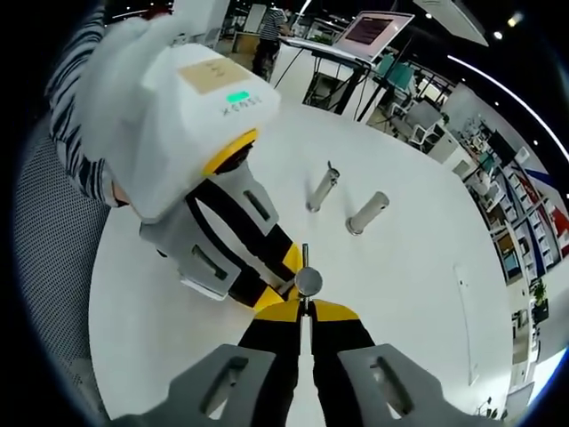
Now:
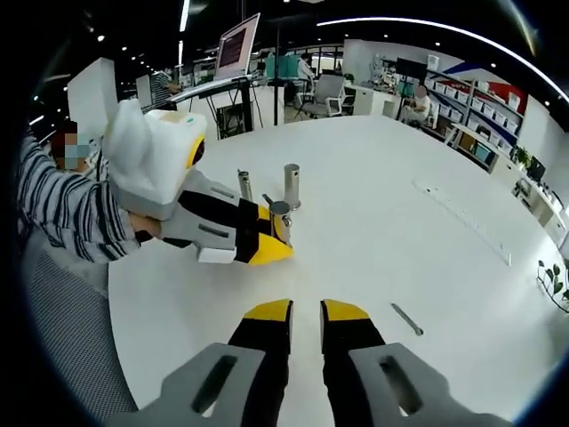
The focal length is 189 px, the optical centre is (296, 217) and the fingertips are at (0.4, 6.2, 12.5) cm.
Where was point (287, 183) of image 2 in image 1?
[367, 208]
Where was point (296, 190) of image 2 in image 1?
[369, 219]
